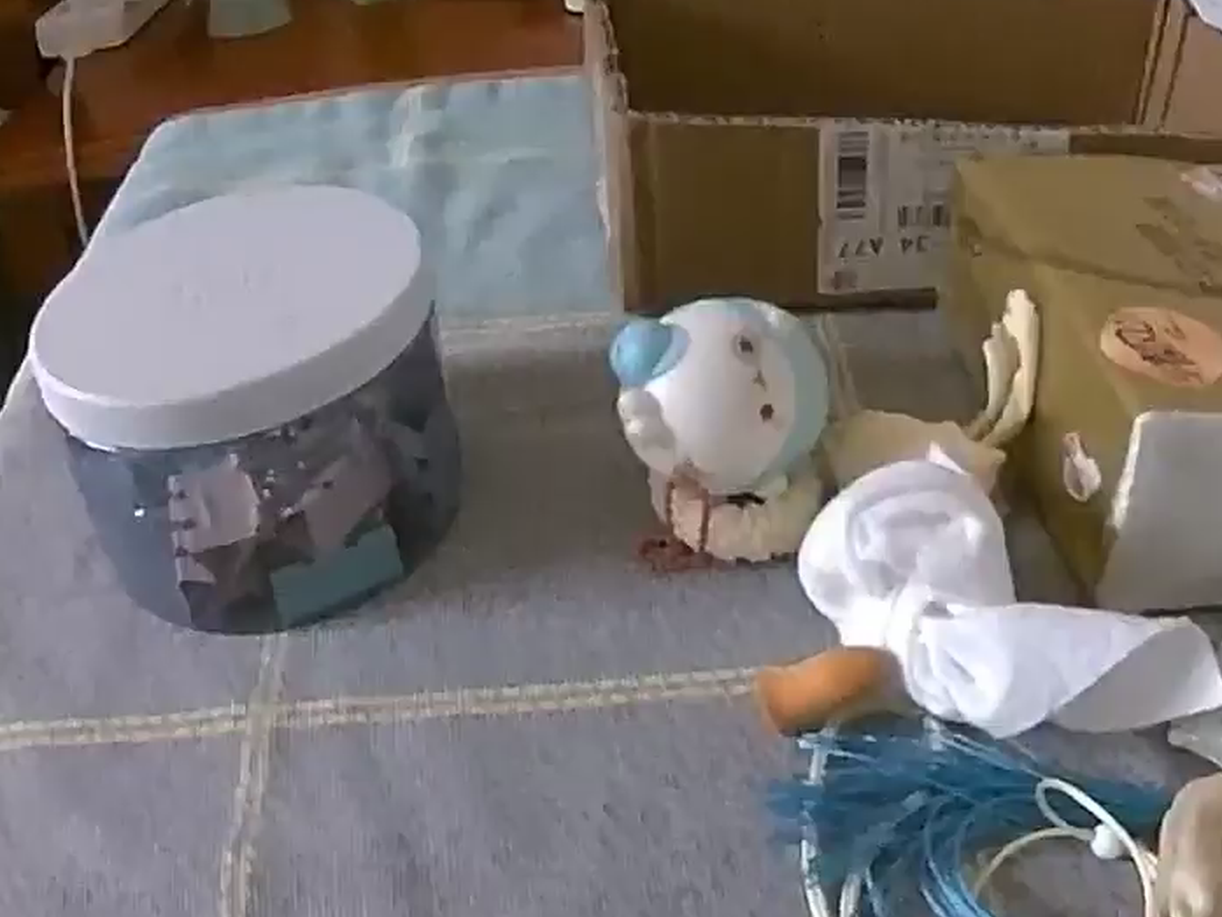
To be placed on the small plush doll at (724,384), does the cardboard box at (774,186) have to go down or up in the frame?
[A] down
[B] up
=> [A] down
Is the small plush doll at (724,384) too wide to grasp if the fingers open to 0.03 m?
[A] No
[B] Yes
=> [B] Yes
